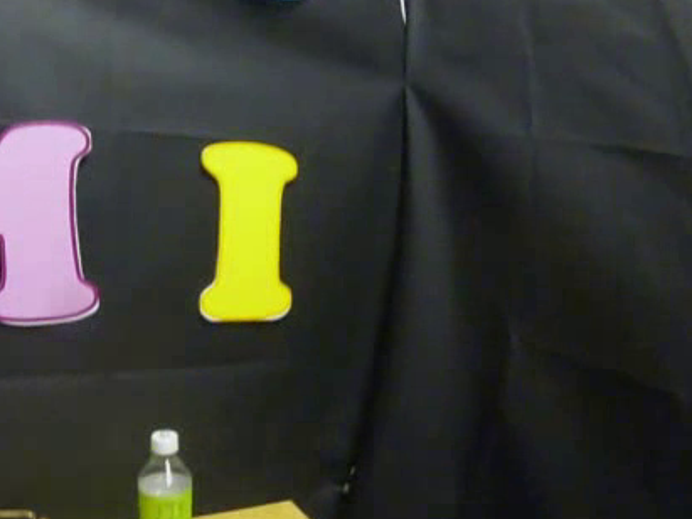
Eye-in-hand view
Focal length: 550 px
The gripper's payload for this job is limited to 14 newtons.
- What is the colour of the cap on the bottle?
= The cap is white.
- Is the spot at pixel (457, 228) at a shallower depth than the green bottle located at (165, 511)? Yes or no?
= no
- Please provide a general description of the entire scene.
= A large dark fabric backdrop fills most of the view, with a yellow shape resembling the letter I and a partly visible pink letter-like shape displayed against it. Near the bottom, there is a capped bottle beside a tan, flat-looking object that is only partly in view.
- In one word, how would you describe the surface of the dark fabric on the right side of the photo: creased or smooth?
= Creased
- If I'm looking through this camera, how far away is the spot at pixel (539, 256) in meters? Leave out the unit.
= 0.935
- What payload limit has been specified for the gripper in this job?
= The specified payload limit is 14 newtons.
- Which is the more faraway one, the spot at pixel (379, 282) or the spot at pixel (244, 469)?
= spot at pixel (379, 282)
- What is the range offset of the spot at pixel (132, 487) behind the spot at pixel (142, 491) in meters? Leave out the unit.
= 0.218
